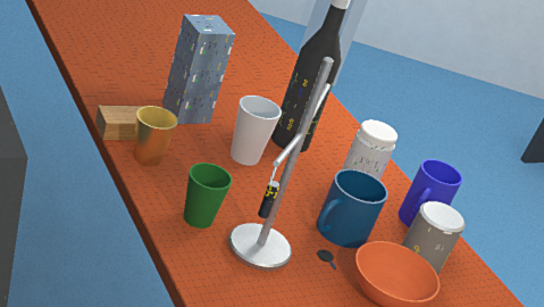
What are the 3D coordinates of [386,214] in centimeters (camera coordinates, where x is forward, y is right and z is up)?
(144.1, 20.3, -10.8)

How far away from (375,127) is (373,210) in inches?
7.72

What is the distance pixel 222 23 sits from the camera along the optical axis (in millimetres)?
1451

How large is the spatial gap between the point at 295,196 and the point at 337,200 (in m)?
0.143

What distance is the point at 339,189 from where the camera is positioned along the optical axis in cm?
128.6

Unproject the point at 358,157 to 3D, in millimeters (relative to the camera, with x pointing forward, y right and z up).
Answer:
(1426, 151, -7)

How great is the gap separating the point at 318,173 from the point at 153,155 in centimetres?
32.2

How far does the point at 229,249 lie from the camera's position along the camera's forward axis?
1223mm

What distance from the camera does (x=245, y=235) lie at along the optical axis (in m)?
1.247

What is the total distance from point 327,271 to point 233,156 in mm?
301

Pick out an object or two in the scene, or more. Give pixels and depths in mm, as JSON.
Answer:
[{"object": "cup", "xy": [253, 129], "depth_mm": 1391}, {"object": "block", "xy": [117, 122], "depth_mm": 1371}, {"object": "jar", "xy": [371, 148], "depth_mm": 1407}]

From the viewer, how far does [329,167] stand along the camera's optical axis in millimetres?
1517

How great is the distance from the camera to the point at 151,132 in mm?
1304

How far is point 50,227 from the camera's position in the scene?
2330mm

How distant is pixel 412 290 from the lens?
1261 millimetres
